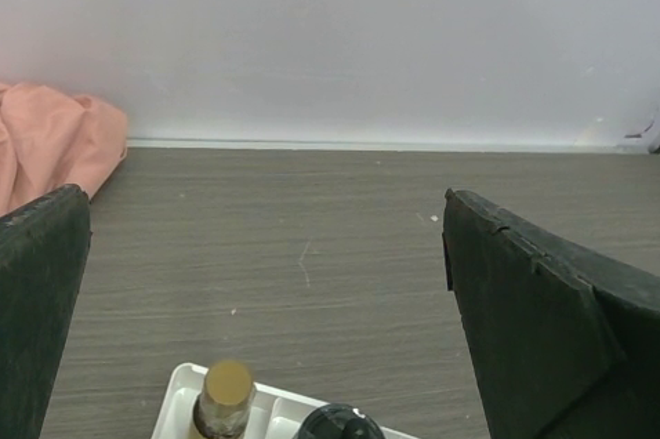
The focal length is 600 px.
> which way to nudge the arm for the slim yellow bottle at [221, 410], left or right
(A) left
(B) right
A
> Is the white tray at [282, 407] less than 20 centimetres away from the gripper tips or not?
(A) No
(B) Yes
A
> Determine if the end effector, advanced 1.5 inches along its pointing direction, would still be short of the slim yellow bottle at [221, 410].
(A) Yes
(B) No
B
